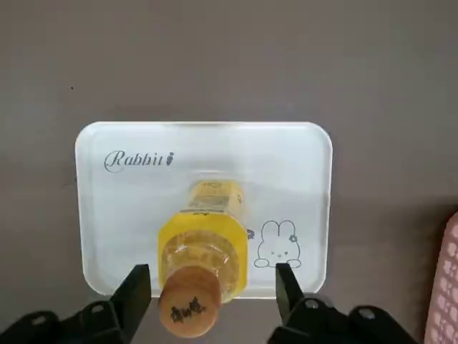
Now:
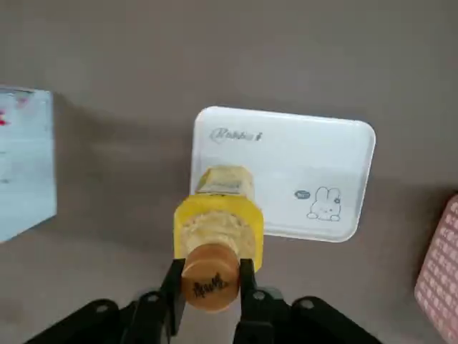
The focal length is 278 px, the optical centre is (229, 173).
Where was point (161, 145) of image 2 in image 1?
[36, 184]
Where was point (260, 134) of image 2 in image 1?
[171, 155]
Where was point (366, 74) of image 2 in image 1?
[305, 58]
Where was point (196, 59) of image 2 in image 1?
[69, 59]
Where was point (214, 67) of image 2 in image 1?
[95, 68]
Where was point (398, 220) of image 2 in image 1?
[383, 256]
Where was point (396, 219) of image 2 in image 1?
[380, 255]
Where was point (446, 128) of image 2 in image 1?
[426, 121]
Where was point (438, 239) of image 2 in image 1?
[443, 280]
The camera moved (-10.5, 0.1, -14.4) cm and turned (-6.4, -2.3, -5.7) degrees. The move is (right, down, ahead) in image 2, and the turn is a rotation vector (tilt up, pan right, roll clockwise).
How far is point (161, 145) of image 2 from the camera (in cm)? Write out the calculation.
Match in image 1: (36, 184)
Lens distortion: small
With the camera's turn undone = (36, 184) rotated by (6.4, 2.3, 5.7) degrees = (52, 135)
Disparity in x = 52 - 161 = -109 px
Pixels from centre = 52 - 229 = -177 px
Depth = (focal length * move right - pixels from centre * move ahead) / disparity = (278 * (-10.5) - (-177) * (-14.4)) / (-109) = (-2919 - 2548.8) / (-109) = -5467.8 / (-109) = 50.2 cm
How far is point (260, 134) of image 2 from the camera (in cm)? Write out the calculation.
Match in image 1: (171, 155)
Lens distortion: small
With the camera's turn undone = (171, 155) rotated by (6.4, 2.3, 5.7) degrees = (185, 119)
Disparity in x = 185 - 260 = -75 px
Pixels from centre = 185 - 229 = -44 px
Depth = (focal length * move right - pixels from centre * move ahead) / disparity = (278 * (-10.5) - (-44) * (-14.4)) / (-75) = (-2919 - 633.6) / (-75) = -3552.6 / (-75) = 47.4 cm
